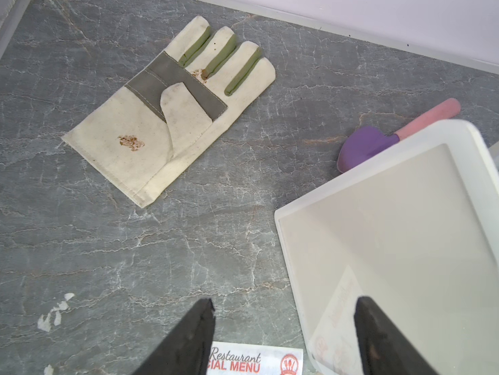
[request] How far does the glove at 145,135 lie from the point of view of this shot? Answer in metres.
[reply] About 0.29 m
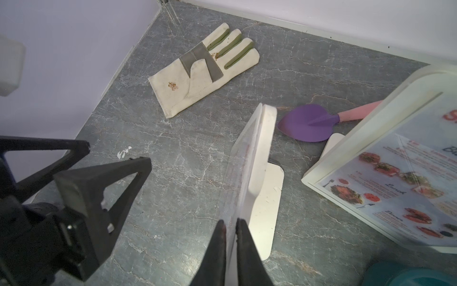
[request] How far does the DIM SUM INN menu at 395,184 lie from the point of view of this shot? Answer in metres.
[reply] About 0.17 m
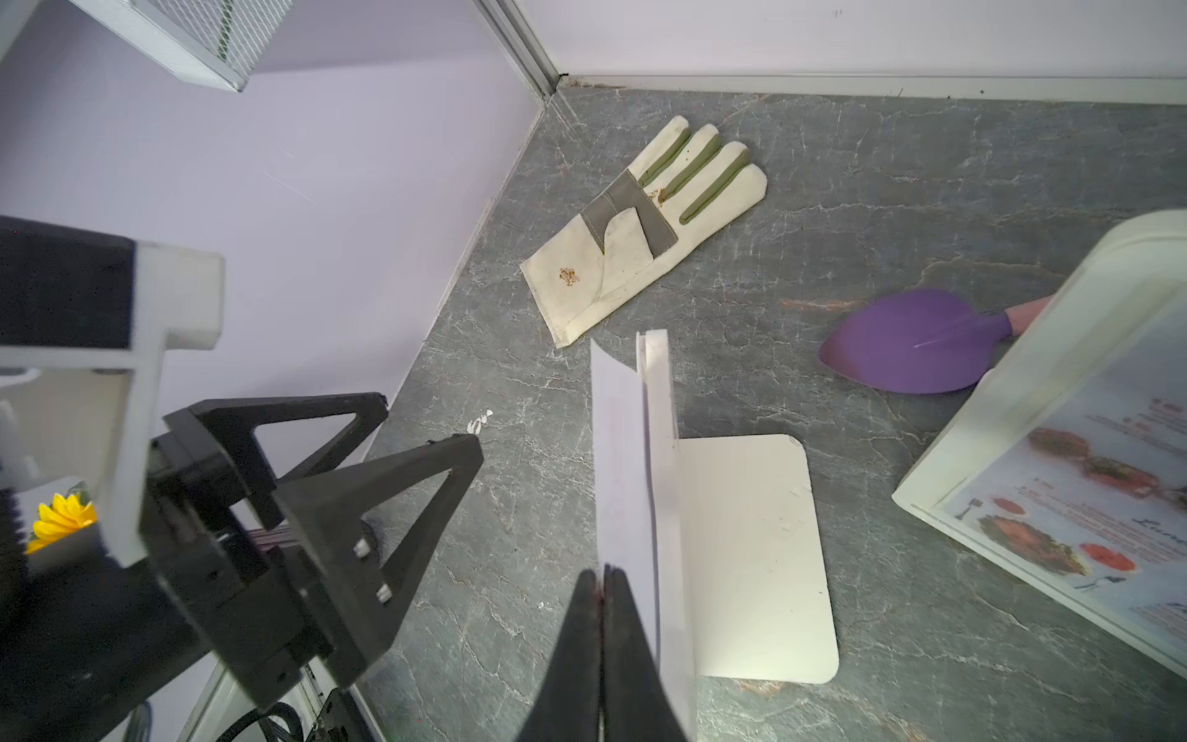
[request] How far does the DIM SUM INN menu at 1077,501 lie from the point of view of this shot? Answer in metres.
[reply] About 0.17 m
